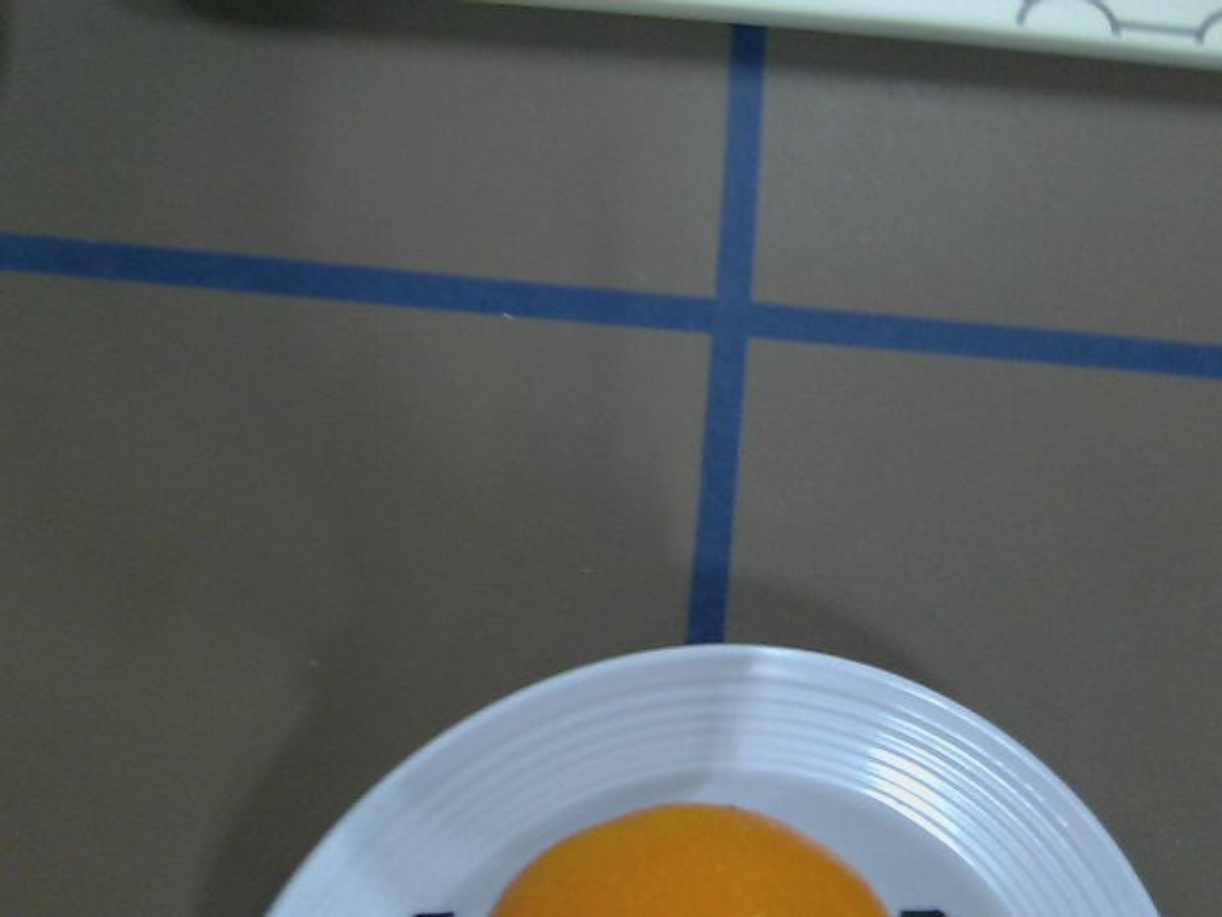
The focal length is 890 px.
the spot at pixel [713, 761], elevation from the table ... 3.2 cm
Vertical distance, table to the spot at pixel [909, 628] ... 0.0 cm
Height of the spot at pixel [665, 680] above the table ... 3.6 cm
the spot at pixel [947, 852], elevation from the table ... 3.0 cm
